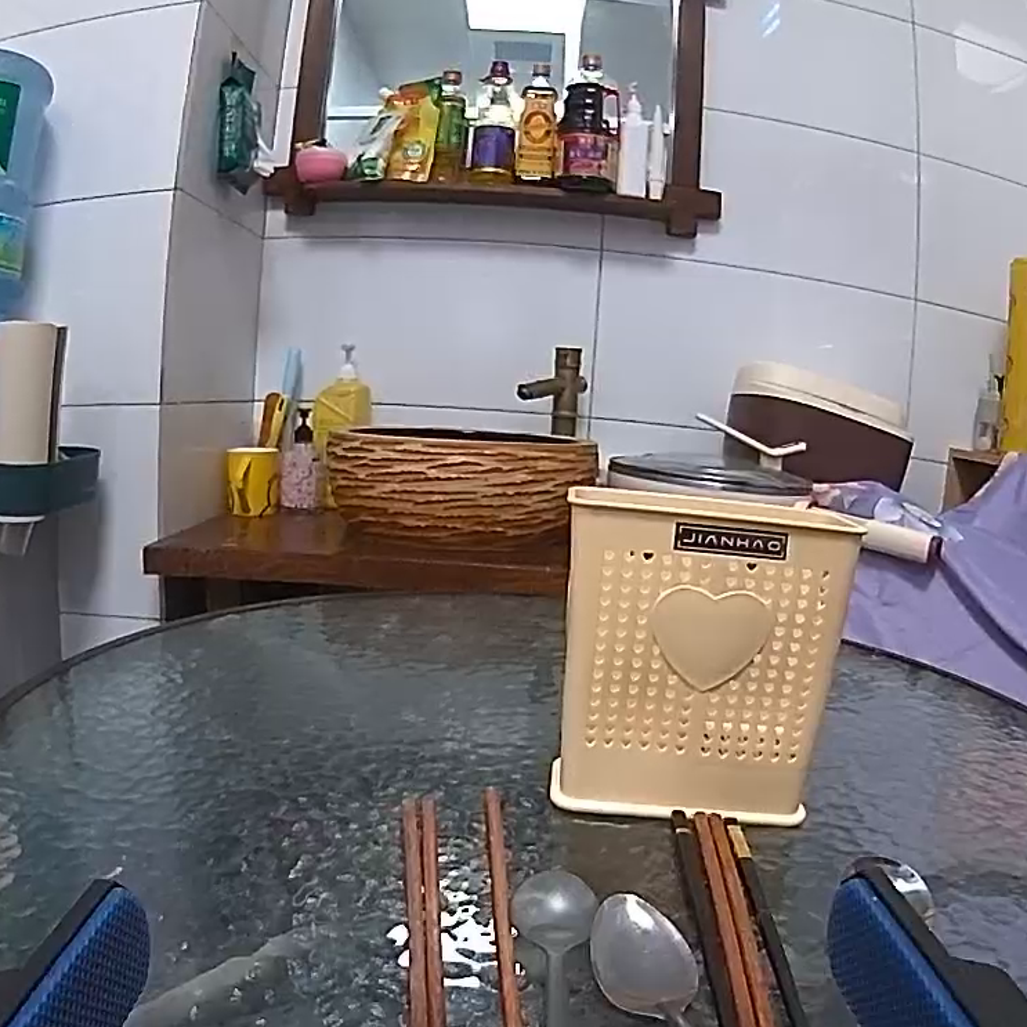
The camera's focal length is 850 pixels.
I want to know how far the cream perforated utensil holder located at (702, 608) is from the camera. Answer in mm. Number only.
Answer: 387
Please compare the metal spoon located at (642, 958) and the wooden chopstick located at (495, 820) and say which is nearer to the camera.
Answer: metal spoon
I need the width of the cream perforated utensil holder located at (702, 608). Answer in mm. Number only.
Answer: 131
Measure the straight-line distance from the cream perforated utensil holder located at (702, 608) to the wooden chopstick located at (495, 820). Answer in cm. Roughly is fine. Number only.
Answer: 14
